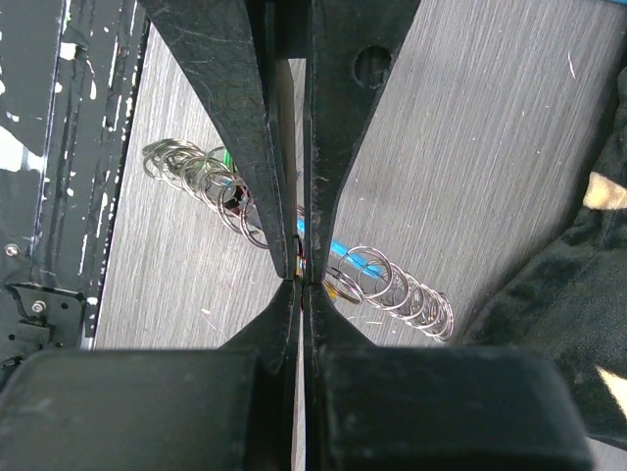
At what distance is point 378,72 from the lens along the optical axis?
0.080 meters

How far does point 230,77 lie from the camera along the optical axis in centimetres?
8.1

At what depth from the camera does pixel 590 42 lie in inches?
14.08

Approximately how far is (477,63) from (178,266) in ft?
1.097

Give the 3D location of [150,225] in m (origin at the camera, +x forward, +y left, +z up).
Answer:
(0.348, 0.143, 0.013)

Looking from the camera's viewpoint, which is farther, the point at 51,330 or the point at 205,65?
the point at 51,330

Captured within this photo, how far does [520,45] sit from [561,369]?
0.286 m

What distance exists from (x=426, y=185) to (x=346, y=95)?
0.308m

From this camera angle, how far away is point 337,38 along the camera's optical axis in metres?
0.074

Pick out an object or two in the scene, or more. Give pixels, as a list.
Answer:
- keyring (397, 285)

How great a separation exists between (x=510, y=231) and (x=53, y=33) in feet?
1.472

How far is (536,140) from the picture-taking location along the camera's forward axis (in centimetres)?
37.4

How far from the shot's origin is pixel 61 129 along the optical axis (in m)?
0.319

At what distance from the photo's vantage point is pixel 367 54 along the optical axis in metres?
0.077

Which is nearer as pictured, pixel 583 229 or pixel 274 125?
pixel 274 125

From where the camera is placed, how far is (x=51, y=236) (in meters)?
0.339

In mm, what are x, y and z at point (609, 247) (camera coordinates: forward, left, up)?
(328, -260, -7)
